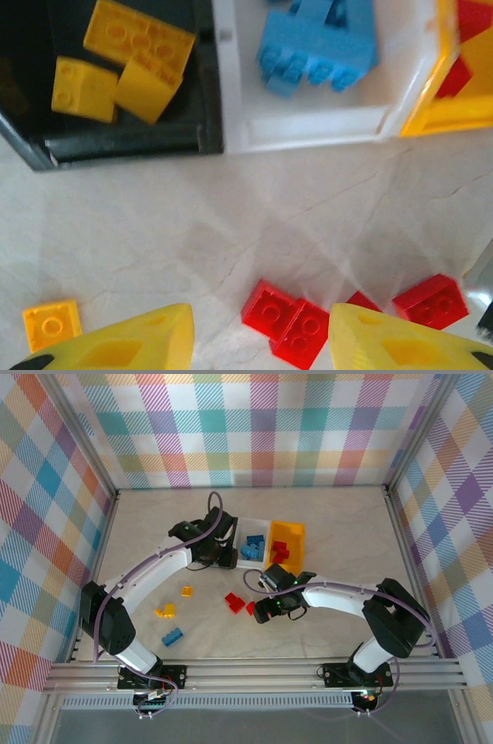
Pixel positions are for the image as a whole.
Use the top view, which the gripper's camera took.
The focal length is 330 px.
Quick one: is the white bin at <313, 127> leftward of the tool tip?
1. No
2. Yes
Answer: 1
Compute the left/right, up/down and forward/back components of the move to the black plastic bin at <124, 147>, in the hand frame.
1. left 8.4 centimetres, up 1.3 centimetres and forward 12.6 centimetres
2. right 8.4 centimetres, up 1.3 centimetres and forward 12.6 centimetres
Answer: 1
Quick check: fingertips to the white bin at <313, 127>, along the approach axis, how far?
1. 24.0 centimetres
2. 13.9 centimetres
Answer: 2
